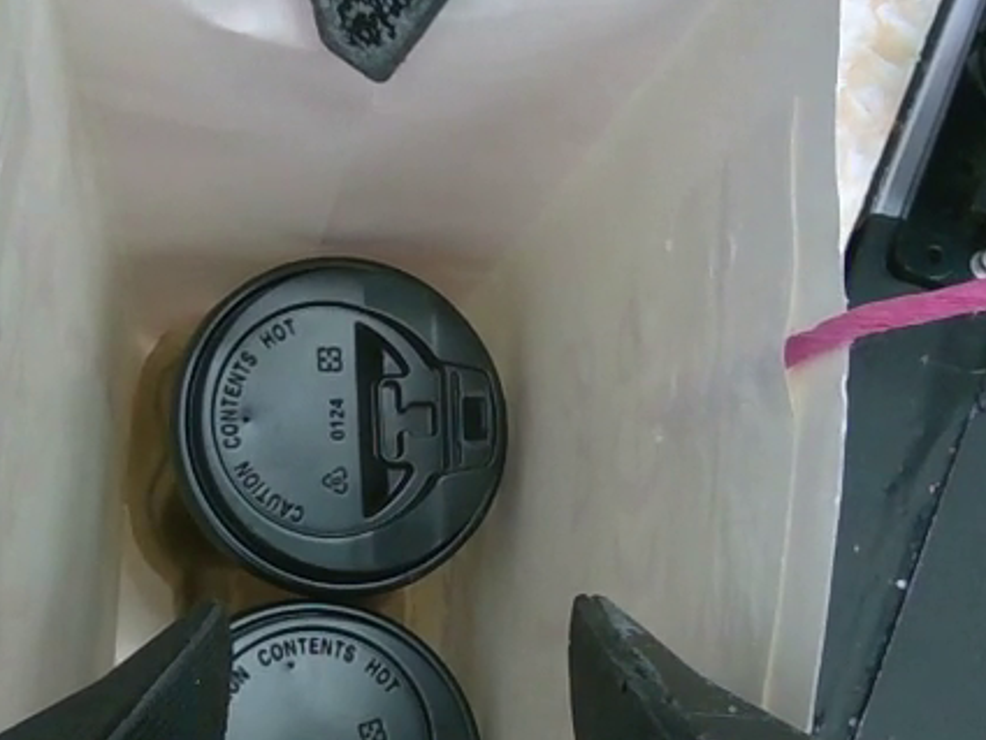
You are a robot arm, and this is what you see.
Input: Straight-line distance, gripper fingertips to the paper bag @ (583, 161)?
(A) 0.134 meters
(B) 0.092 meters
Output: (A) 0.134 meters
